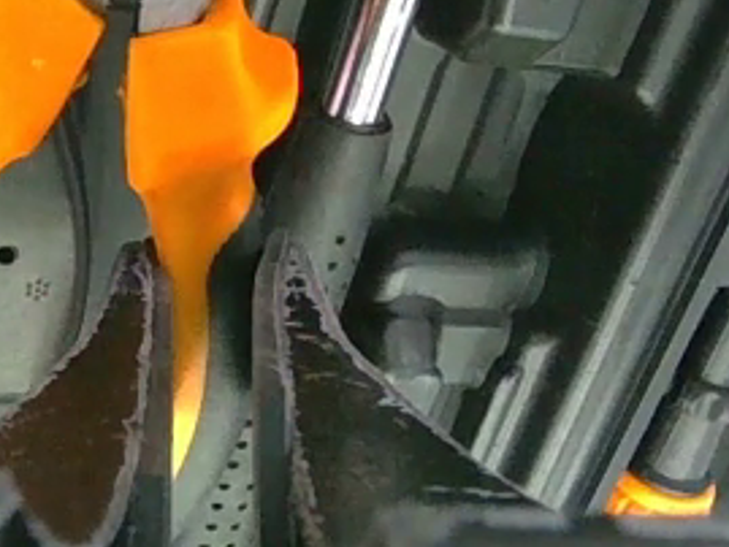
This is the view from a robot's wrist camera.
- what is distance of the surface at <372, 180> to the camera
Round it. Spell it out.
- seventeen centimetres
- Determine whether the surface at <586, 399> is positioned at a distance of less than 30 centimetres from the camera.
- yes
- Is the distance from the camera to the surface at <331, 180> smaller than the distance from the camera to the surface at <153, 193>?
- no
- How far is the surface at <331, 180> from the surface at <586, 399>? Round it. Spell it out.
- six centimetres
- Where along the depth axis is the surface at <25, 345>, counting from the camera? Round it. Spell it out.
- seventeen centimetres
- How much distance lies between the surface at <218, 258> and the surface at <153, 193>, point to point? Round it. Spell it out.
- one centimetre
- What's the as-the-crow-flies distance from the surface at <372, 180> to the surface at <25, 345>? Round it. Spell it out.
- five centimetres
- What distance separates the surface at <632, 494> from the camera? Round it. Spell it out.
- twenty-three centimetres
